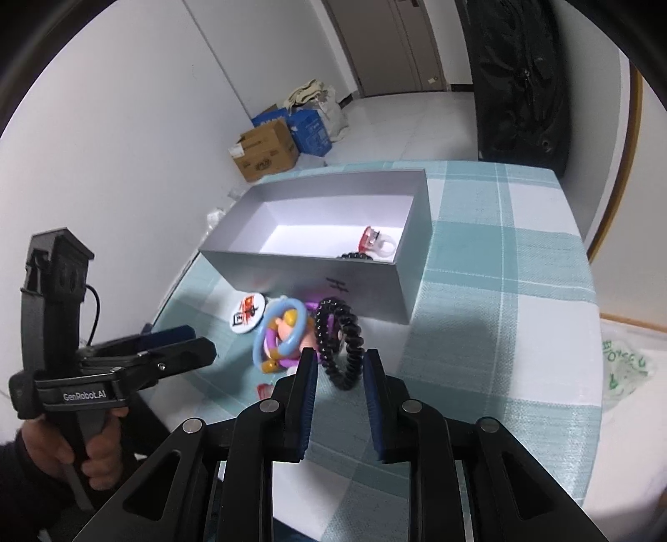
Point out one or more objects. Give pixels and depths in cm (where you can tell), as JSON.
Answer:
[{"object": "black coil tie", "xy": [357, 257]}, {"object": "bench", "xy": [521, 317], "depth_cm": 14.1}, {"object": "red-topped ring", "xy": [377, 242]}]

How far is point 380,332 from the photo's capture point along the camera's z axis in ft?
0.569

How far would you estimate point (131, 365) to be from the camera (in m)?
0.100

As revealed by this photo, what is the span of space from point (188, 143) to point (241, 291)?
106.1 cm

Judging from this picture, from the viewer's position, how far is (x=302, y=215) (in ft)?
0.865

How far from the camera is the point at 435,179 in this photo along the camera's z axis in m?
0.257

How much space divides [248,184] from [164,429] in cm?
118.7

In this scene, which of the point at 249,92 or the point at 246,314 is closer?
the point at 246,314

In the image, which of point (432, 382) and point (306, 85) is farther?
point (306, 85)

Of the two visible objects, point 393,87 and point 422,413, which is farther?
point 393,87

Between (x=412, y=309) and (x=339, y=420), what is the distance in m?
0.090

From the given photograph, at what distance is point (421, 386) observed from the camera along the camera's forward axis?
5.62 inches

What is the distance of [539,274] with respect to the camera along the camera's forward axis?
0.497ft

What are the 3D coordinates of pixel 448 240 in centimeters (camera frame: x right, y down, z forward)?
(9.2, -4.1, 20.1)

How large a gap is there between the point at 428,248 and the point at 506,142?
0.321 meters

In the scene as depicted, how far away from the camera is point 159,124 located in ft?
2.315

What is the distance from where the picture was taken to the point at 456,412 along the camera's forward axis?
0.125 m

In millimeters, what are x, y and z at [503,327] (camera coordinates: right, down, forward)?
(108, 25, 143)
